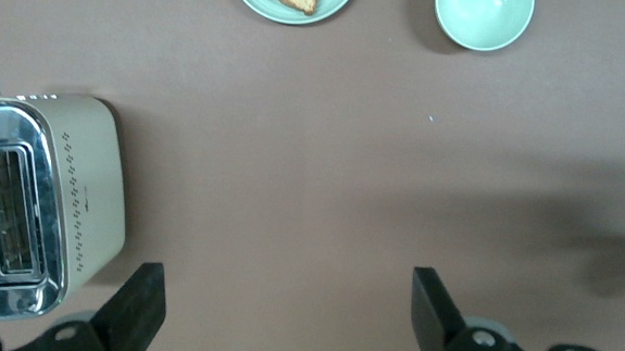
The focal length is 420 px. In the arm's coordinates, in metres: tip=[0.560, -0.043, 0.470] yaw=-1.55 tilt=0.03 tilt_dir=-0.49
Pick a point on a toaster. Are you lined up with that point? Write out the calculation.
Toaster: pixel (41, 202)
Going straight down, the gripper lands at: (304, 152)
Gap right in the picture ≈ -0.289 m
Gap up in the picture ≈ -0.029 m
Picture right, in the arm's axes = (cos(yaw), sin(yaw)) = (cos(-1.55), sin(-1.55)) = (0.021, -1.000)
Picture up, in the arm's axes = (-sin(yaw), cos(yaw)) = (1.000, 0.021)
Move = gap right × picture right + gap up × picture up = -0.289 × (0.021, -1.000) + (-0.029) × (1.000, 0.021) = (-0.035, 0.288) m
Target = tip + move = (0.560, -0.043) + (-0.035, 0.288) = (0.525, 0.245) m
Length of the move = √((-0.035)² + 0.288²) = 0.290 m
Lined up (within 0.02 m)? 0.290 ≥ 0.02, so no
